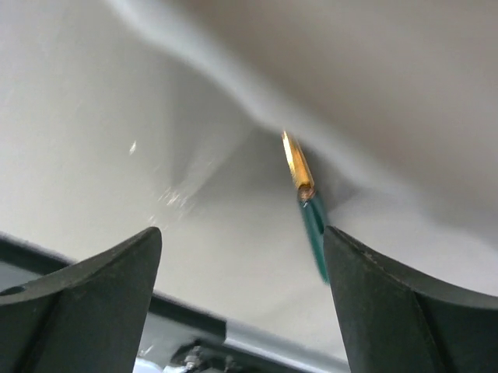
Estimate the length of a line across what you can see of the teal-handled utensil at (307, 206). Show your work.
Actual size: about 1.2 cm
Endpoints: (299, 209), (322, 202)
Size in pixels = sqrt((322 - 299)^2 + (209 - 202)^2) = 24 px
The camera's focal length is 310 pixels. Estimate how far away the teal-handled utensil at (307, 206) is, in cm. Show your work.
Depth = focal length * actual size / size in pixels = 310 * 1.2 / 24 = 15.5 cm
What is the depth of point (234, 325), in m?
0.281
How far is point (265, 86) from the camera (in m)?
0.112
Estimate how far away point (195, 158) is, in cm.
13.9
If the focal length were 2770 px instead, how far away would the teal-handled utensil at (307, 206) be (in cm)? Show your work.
Depth = focal length * actual size / size in pixels = 2770 * 1.2 / 24 = 138.5 cm
